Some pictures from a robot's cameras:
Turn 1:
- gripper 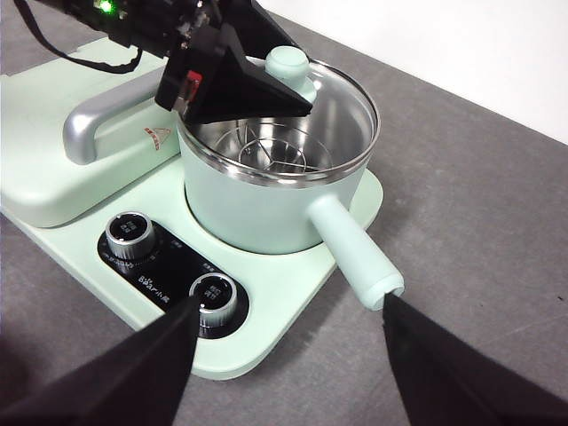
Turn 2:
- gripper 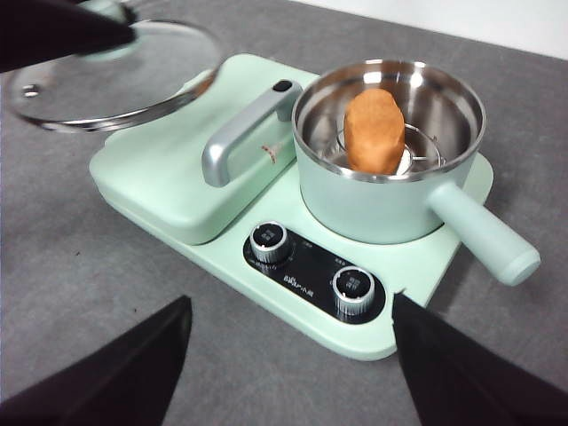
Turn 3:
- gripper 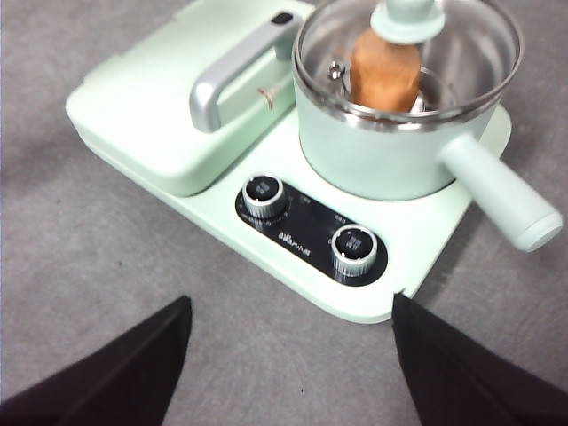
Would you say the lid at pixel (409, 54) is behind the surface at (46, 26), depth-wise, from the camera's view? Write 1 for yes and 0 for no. 0
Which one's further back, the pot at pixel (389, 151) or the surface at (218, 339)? The surface at (218, 339).
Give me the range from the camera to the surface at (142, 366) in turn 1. 0.084 meters.
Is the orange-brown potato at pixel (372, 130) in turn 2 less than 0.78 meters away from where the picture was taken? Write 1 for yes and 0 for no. 1
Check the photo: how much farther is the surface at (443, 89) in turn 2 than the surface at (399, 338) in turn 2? 0.237 meters.
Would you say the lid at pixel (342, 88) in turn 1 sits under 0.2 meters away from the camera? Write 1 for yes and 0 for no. 0
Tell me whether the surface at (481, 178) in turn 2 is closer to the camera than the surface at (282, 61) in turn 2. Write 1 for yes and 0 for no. 1
